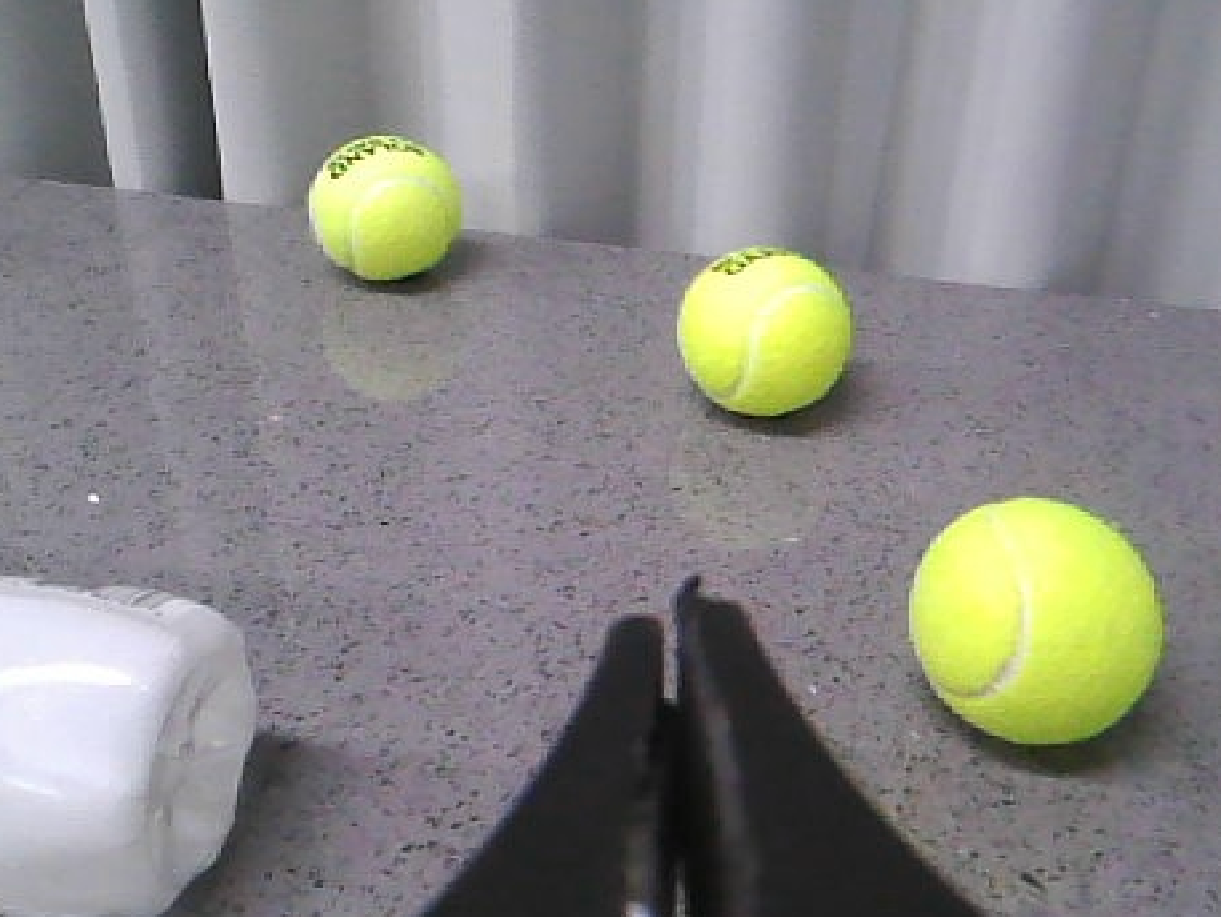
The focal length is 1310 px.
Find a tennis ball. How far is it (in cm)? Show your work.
Pixel: (1033, 611)
Endpoints: (910, 621), (1161, 621)
Apparent size = 1161 - 910 = 251 px
Actual size ≈ 6.6 cm
Distance = focal length × actual size / apparent size = 1310 × 6.6 / 251 = 34.4 cm
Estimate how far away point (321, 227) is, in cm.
59.7
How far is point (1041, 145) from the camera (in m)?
0.624
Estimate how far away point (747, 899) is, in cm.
7.2
